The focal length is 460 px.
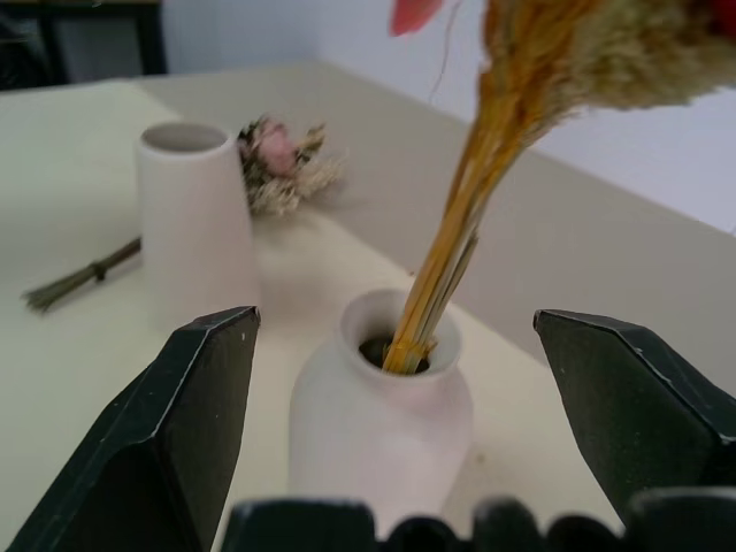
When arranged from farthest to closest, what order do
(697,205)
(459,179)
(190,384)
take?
(697,205) > (459,179) > (190,384)

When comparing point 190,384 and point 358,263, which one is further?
point 358,263

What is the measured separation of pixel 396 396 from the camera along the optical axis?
162mm

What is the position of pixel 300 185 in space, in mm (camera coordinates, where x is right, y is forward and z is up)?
(-65, 481, 95)

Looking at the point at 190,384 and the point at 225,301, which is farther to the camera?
the point at 225,301

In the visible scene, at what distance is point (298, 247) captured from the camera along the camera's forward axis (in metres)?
0.441

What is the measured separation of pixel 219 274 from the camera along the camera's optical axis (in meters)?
0.293

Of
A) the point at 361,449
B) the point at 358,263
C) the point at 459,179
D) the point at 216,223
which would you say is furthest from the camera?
the point at 358,263

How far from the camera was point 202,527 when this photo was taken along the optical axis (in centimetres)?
6.7

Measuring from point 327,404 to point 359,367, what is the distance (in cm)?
2.2

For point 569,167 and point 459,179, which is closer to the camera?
point 459,179

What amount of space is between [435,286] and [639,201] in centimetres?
63.1

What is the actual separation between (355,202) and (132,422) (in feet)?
1.547

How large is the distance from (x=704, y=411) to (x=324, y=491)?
0.157 meters

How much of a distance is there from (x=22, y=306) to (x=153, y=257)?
13.9cm

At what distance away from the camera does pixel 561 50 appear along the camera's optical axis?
0.273 ft

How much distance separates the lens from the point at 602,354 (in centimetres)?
7.8

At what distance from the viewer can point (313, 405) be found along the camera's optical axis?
186 mm

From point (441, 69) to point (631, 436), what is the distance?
29.32 inches

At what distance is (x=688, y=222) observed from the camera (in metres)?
0.608

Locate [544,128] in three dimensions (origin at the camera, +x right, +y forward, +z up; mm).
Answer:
(39, 96, 32)

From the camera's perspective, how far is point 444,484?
185 millimetres

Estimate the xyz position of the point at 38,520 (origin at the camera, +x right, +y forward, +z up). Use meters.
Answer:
(-0.037, 0.051, -0.028)
